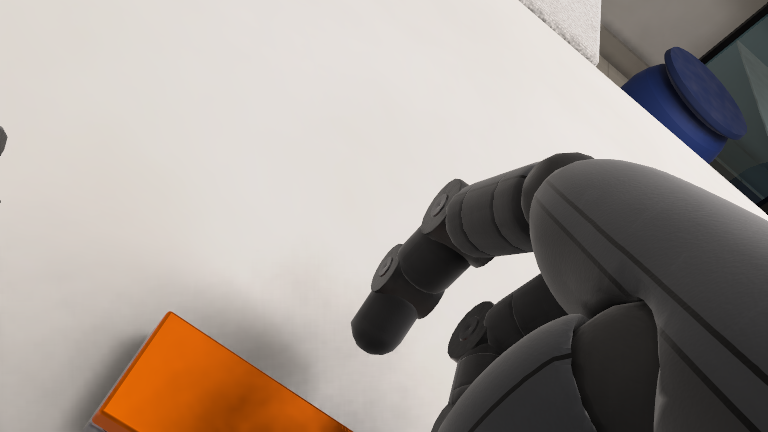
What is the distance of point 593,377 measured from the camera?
0.083 m

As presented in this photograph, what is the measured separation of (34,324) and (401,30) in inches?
9.86

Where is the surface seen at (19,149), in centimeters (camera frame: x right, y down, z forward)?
(-10.2, -1.9, 19.3)

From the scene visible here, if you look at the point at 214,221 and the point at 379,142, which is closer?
the point at 214,221

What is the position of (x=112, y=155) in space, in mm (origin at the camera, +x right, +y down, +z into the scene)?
(-82, -18, 211)

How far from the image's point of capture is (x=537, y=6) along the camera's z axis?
0.914m

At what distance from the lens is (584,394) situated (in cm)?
8.3

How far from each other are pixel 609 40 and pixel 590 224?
2960 millimetres

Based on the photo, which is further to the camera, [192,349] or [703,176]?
[703,176]

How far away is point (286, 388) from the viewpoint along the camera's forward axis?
183mm

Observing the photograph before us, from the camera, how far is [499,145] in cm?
35.6

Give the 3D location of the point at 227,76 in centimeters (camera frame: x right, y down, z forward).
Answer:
(-5.9, -5.3, 26.3)

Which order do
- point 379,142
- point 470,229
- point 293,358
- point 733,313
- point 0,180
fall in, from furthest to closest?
1. point 379,142
2. point 293,358
3. point 0,180
4. point 470,229
5. point 733,313

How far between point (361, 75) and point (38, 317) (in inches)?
7.39

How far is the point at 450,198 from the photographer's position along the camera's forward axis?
177mm

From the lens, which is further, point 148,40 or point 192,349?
point 148,40

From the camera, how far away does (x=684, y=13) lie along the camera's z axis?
272.6cm

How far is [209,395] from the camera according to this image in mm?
169

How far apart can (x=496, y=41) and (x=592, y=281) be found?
13.92 inches

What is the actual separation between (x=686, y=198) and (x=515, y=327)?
0.233 feet

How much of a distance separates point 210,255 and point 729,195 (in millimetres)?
438

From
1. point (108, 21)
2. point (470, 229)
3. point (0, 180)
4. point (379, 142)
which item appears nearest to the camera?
point (470, 229)

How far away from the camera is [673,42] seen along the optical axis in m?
2.804
